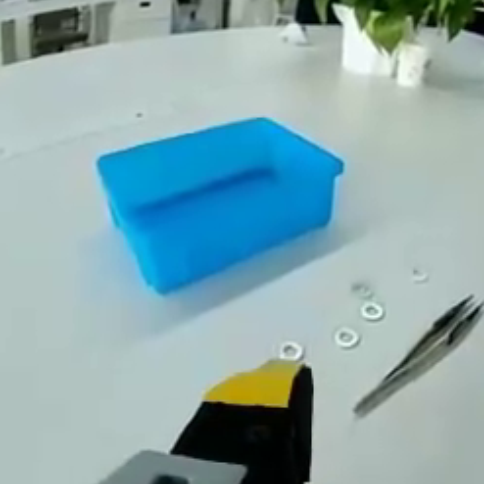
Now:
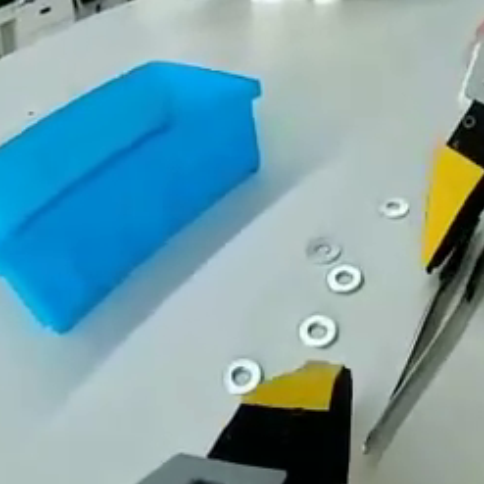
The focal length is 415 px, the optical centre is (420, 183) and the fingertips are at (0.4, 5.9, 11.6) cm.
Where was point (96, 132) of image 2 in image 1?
[207, 160]
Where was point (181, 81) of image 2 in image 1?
[281, 143]
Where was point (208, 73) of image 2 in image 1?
[304, 144]
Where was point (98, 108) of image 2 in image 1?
[213, 143]
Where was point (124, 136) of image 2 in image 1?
[226, 168]
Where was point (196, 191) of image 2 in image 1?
[282, 228]
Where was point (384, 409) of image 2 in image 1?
[373, 389]
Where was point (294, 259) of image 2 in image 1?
[341, 291]
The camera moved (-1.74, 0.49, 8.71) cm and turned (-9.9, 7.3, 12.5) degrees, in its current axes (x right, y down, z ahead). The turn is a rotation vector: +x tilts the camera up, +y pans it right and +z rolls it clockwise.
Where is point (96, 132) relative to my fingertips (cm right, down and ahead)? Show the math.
In image 1: (207, 160)
Lens distortion: too large to triangulate
Depth by eye ~ 21.2 cm
Right of the camera ~ -21.5 cm
Down from the camera ~ -3.4 cm
From the fingertips = (right, down, depth) - fingertips = (-21.5, -3.4, 21.2) - (0.4, 5.9, 11.6) = (-21.9, -9.3, 9.6) cm
Between the fingers? no
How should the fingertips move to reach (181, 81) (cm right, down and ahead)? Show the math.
In image 1: (281, 143)
Lens distortion: too large to triangulate
Depth by eye ~ 23.4 cm
Right of the camera ~ -15.8 cm
Down from the camera ~ -6.7 cm
From the fingertips = (right, down, depth) - fingertips = (-15.8, -6.7, 23.4) - (0.4, 5.9, 11.6) = (-16.2, -12.6, 11.8) cm
Between the fingers? no
